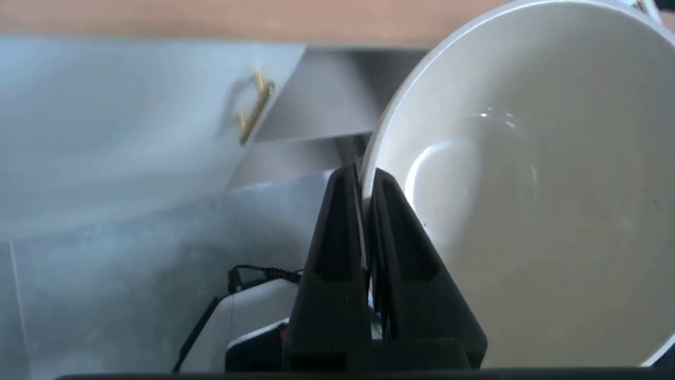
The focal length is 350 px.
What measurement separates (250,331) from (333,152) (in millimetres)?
501

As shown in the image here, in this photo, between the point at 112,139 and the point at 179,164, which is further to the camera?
the point at 179,164

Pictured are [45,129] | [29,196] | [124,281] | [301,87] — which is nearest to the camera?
[45,129]

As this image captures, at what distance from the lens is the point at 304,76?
0.654 m

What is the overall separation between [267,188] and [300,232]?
0.165 metres

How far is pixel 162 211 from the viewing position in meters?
0.855

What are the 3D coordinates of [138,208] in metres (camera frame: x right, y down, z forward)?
(-0.434, 0.032, 0.752)

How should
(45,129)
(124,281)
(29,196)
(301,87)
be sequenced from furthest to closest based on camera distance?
(124,281) → (301,87) → (29,196) → (45,129)

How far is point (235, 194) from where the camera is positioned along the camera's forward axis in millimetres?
964

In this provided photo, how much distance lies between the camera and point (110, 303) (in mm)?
775

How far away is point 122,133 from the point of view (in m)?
0.389

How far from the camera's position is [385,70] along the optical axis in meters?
0.747

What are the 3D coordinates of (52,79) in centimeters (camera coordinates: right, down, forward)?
(-21.2, -8.6, 25.5)

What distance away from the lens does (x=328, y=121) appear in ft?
2.148

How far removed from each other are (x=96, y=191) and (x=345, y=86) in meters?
0.487

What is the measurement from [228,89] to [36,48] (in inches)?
6.54

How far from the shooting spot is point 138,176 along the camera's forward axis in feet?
1.811

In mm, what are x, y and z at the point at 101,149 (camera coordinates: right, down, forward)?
(-285, -54, 416)

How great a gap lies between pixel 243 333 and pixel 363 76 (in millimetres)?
577

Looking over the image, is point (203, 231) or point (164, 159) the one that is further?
point (203, 231)

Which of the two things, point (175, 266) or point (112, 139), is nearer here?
point (112, 139)

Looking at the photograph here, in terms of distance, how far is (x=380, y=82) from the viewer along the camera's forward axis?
28.79 inches

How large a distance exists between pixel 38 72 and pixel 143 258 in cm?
67.9
